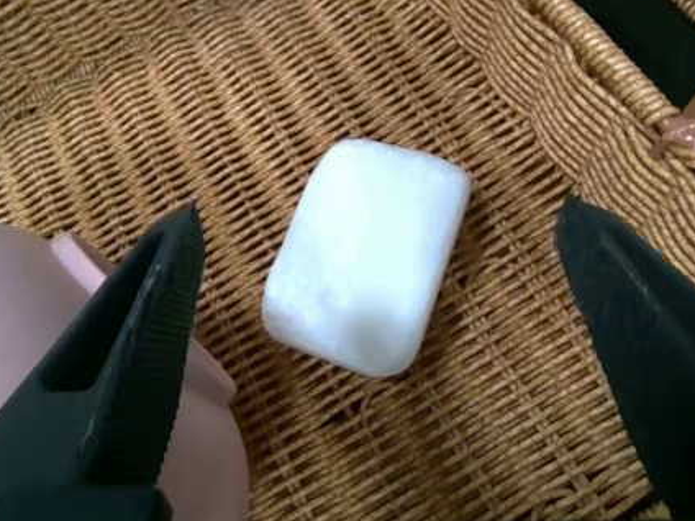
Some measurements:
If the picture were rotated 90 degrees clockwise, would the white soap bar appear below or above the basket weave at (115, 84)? below
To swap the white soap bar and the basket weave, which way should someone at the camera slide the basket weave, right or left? right
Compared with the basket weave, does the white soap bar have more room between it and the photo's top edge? yes
